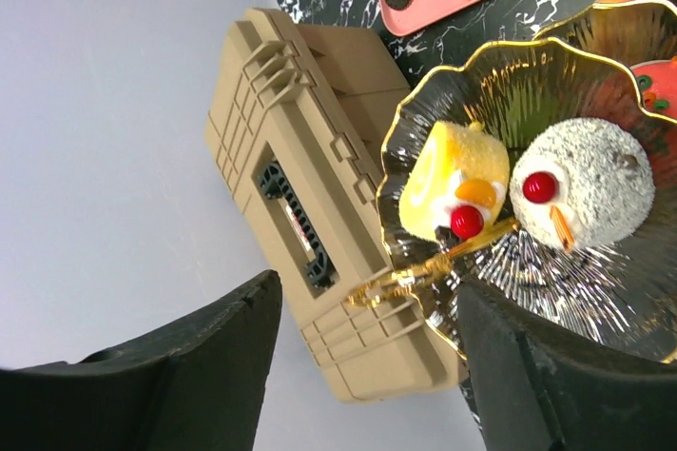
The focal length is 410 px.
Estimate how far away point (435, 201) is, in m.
0.189
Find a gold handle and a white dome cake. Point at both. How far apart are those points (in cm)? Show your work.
Gold handle: pixel (422, 271), depth ≈ 22.1 cm
White dome cake: pixel (582, 188), depth ≈ 16.2 cm
Gap across the image ≈ 6.8 cm
Depth gap = 22.1 - 16.2 = 5.9 cm
Straight-line distance = √(gap across the image² + depth gap²) = √(6.8² + 5.9²) = 9.0 cm
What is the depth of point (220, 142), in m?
0.536
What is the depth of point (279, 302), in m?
0.144
